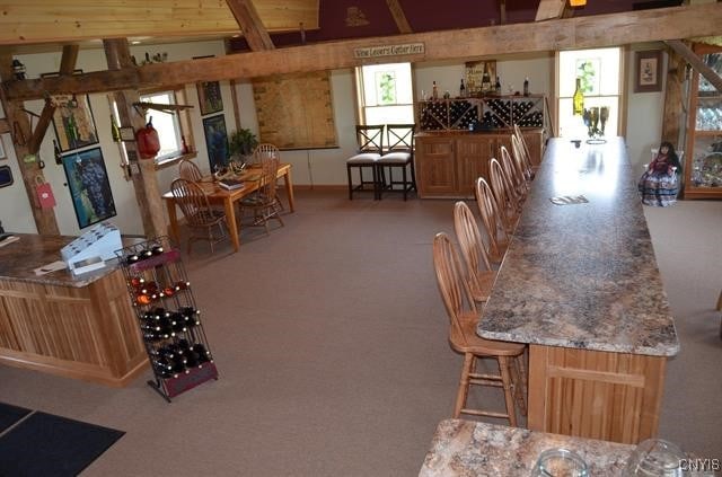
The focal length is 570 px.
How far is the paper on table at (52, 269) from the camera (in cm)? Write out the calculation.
Edges: (34, 272), (66, 263)
Actual size ≈ 22.8 cm
Size in pixels = √((66 - 34)² + (272 - 263)²) = 33 px
Depth = focal length × actual size / size in pixels = 570 × 22.8 / 33 = 393.8 cm
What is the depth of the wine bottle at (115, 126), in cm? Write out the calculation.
Edges: (112, 114), (115, 142)
Actual size ≈ 30.9 cm
Size in pixels = √((115 - 112)² + (142 - 114)²) = 28 px
Depth = focal length × actual size / size in pixels = 570 × 30.9 / 28 = 629.0 cm
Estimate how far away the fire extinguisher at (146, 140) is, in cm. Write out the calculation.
Edges: (146, 123), (154, 157)
Actual size ≈ 29.2 cm
Size in pixels = √((154 - 146)² + (157 - 123)²) = 35 px
Depth = focal length × actual size / size in pixels = 570 × 29.2 / 35 = 475.5 cm
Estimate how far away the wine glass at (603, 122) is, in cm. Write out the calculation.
Edges: (604, 106), (603, 135)
Actual size ≈ 27.2 cm
Size in pixels = √((604 - 603)² + (135 - 106)²) = 29 px
Depth = focal length × actual size / size in pixels = 570 × 27.2 / 29 = 534.6 cm
